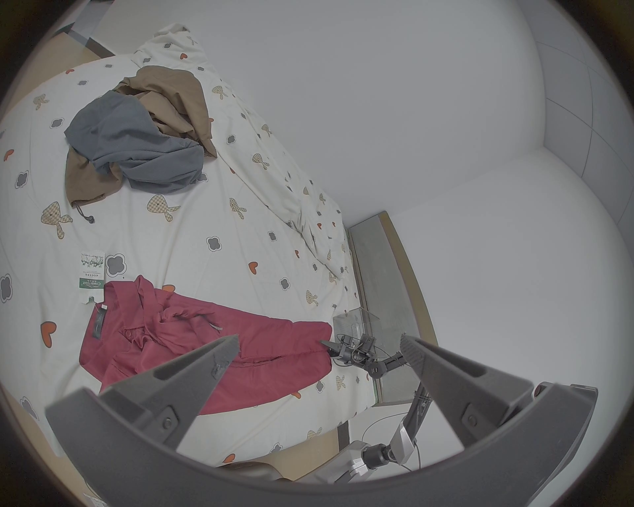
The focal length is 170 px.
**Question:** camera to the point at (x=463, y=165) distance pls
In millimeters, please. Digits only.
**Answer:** 1118

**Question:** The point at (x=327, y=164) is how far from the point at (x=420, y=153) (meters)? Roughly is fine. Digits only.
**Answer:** 0.74

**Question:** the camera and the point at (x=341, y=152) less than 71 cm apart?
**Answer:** No

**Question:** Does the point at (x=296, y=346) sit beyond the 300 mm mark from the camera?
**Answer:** Yes

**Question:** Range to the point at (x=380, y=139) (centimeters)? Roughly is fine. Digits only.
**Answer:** 99

